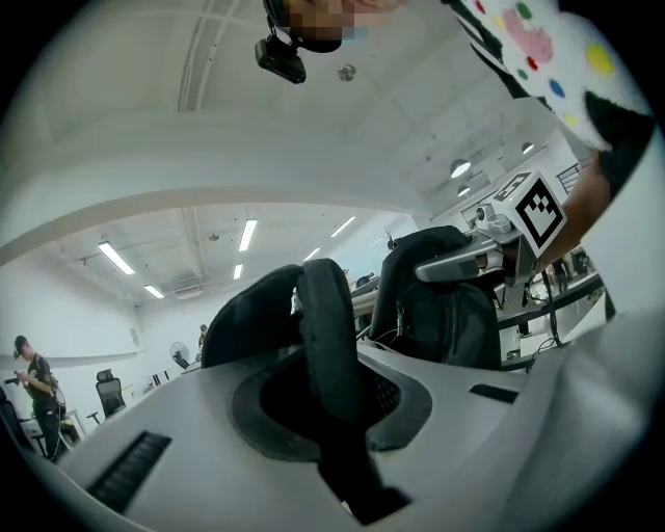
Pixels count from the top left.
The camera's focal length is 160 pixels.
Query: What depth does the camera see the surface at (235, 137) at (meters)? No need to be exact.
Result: 1.27
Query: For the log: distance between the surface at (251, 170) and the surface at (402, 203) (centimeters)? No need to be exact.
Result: 370
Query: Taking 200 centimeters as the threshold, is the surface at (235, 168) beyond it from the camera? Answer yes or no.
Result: no
